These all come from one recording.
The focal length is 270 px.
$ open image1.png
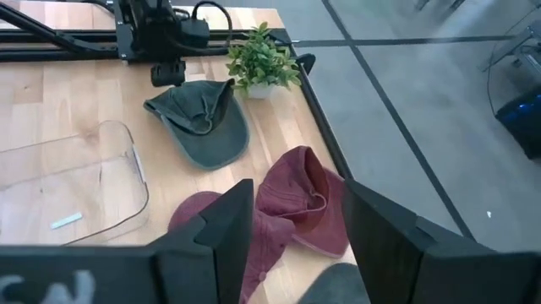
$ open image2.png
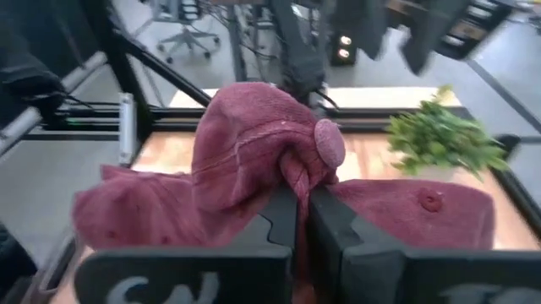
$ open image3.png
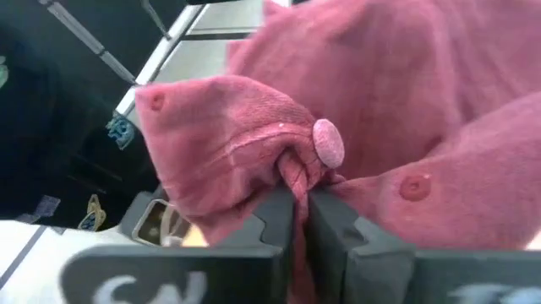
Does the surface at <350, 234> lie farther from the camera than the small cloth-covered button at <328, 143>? No.
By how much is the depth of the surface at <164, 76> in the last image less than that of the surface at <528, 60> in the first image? 1.2 feet.
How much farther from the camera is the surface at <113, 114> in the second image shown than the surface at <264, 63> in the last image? 1.8 feet.
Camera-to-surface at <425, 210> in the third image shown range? 0.4 feet.
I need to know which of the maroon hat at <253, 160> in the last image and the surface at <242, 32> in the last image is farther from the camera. The surface at <242, 32> in the last image.
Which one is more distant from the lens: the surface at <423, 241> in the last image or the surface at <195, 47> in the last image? The surface at <195, 47> in the last image.
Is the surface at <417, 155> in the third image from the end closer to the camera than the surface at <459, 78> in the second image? Yes.
